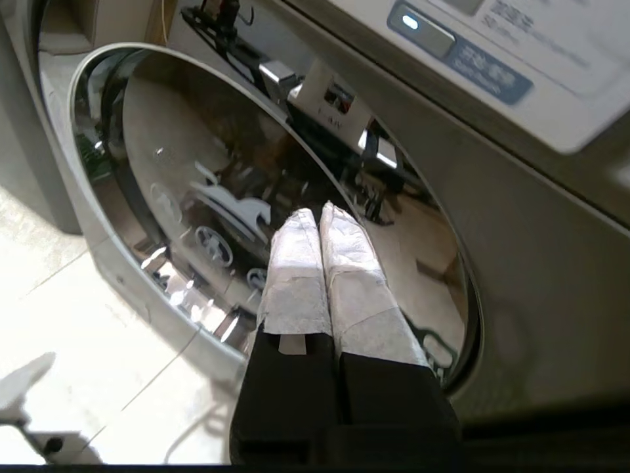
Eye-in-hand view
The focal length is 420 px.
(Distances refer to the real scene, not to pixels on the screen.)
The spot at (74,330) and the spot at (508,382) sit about 87.3 centimeters from each other.
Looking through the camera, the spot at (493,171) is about 20.0 centimeters away.
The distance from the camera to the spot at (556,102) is 16.5 centimeters.
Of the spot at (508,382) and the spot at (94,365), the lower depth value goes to the spot at (508,382).
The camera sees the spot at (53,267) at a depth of 92.8 centimeters.
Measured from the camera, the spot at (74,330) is 87.8 centimeters away.
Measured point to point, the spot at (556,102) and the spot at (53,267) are 103.7 centimeters apart.
